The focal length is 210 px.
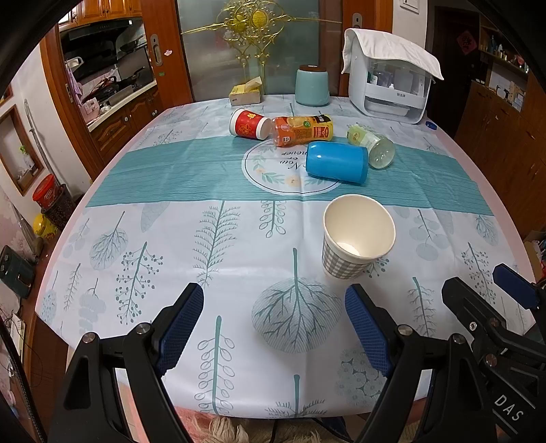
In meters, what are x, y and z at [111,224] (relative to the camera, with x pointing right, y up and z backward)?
(-0.307, 0.013, -0.316)

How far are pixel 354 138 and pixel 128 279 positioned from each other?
48.2 centimetres

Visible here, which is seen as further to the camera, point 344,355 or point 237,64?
point 237,64

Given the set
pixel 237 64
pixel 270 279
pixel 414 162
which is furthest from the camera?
pixel 237 64

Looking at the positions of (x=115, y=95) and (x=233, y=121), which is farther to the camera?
(x=115, y=95)

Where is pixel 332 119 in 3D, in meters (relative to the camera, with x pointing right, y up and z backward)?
(0.174, 0.320, -0.520)

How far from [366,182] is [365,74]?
388 mm

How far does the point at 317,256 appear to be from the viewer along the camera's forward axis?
0.26m

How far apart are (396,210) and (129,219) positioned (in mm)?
468

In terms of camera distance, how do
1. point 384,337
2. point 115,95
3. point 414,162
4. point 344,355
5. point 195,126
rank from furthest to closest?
point 115,95, point 195,126, point 414,162, point 344,355, point 384,337

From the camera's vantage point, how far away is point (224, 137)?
467 mm

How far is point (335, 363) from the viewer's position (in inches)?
7.13

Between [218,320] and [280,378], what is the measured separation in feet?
0.31

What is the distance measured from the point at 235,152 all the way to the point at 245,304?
0.32 meters

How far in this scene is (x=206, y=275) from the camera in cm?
25.2

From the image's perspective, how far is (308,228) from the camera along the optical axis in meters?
0.29

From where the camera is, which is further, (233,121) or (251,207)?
(233,121)

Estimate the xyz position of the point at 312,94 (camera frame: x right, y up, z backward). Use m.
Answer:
(0.126, 0.430, -0.549)

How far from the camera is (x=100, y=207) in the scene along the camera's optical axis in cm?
35.2

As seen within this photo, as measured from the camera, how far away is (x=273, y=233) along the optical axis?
28.6cm

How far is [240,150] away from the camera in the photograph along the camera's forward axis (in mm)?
424

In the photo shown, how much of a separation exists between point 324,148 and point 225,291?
10.36 inches

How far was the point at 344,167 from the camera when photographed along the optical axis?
31.2 cm
